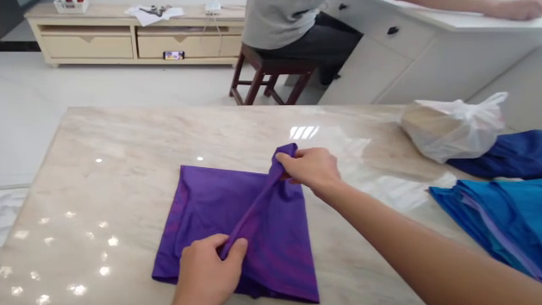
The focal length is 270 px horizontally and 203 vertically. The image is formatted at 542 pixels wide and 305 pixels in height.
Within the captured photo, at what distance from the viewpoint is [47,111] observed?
1.452m

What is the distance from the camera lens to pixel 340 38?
1.296 m

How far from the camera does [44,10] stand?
1.229m

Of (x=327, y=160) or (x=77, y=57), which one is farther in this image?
(x=77, y=57)

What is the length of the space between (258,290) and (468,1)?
1.129 meters

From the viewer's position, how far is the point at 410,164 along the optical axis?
84.6 cm

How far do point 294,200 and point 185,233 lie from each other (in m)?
0.244

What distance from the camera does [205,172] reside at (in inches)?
23.73

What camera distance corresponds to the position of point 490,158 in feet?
2.850

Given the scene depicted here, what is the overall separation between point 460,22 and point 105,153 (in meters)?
1.283

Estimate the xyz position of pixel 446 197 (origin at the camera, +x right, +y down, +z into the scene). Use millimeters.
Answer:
(350, 129, 751)

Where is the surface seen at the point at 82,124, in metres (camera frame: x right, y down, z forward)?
(-0.499, -0.105, 0.614)

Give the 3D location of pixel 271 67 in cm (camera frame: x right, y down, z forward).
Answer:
(-0.9, -52.1, 130.4)

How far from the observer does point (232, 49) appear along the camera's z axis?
6.298 feet

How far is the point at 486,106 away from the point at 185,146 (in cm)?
71.0

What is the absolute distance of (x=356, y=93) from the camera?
1.364m

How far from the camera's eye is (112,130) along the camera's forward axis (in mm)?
630

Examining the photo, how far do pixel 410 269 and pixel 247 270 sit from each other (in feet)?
0.613

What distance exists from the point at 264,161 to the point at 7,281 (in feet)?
1.943
